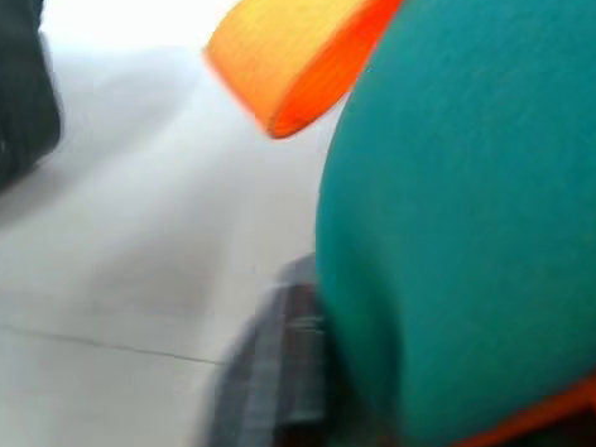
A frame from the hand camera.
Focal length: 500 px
Along the camera's viewing axis, pixel (273, 365) is 0.07 meters out.
The distance between the lens and pixel (490, 131) is 0.05 meters.
The distance between the lens and pixel (253, 411) is 0.06 meters.
